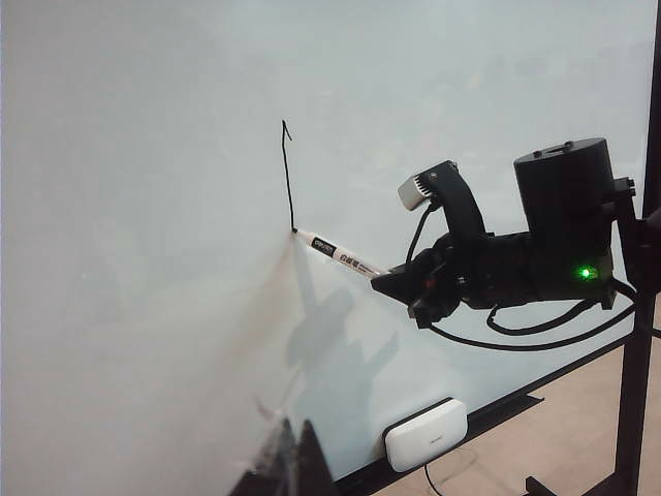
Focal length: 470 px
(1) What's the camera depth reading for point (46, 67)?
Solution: About 37.9 cm.
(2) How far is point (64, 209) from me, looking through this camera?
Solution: About 40.8 cm.
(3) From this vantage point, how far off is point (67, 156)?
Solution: About 40.0 cm.
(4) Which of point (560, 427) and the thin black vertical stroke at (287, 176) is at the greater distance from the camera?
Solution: Point (560, 427).
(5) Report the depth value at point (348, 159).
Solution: About 52.2 cm.
